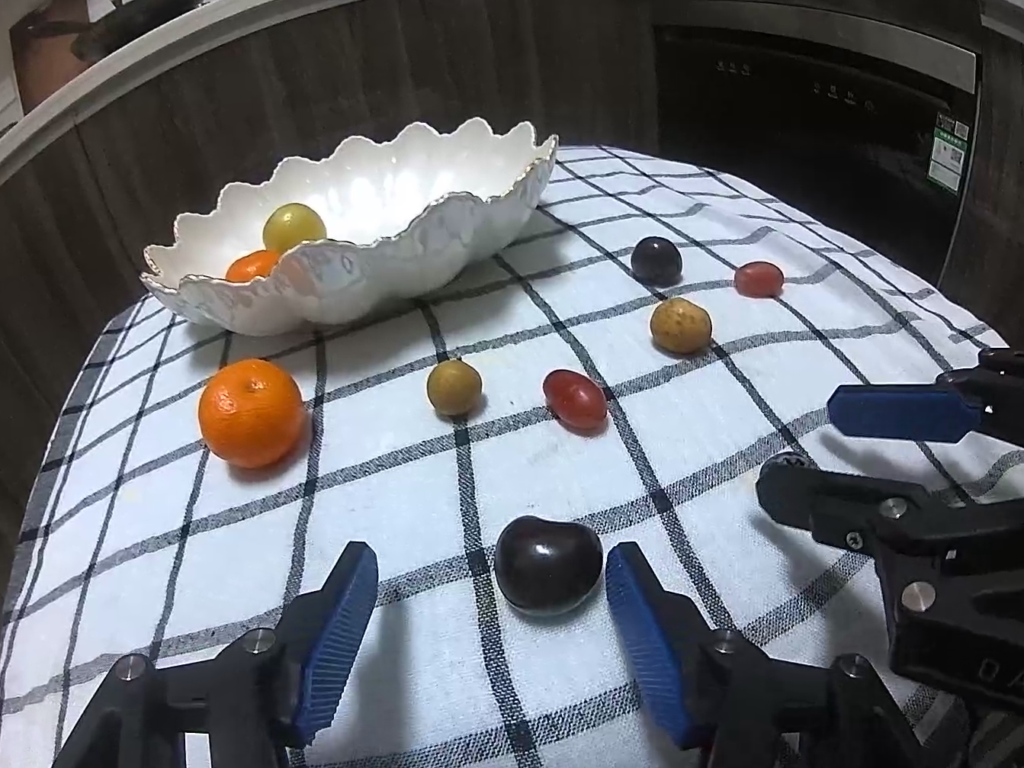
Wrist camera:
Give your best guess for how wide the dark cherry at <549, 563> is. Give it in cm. Just about 2.7 cm.
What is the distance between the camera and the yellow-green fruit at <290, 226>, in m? Close to 0.280 m.
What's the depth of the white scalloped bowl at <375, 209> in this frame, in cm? It's roughly 36.4 cm from the lens.
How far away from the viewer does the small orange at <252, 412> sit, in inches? The camera is 6.4 in from the small orange at <252, 412>.
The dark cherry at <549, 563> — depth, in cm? I'd estimate 11.3 cm.
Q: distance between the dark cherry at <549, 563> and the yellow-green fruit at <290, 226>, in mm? Approximately 285 mm.
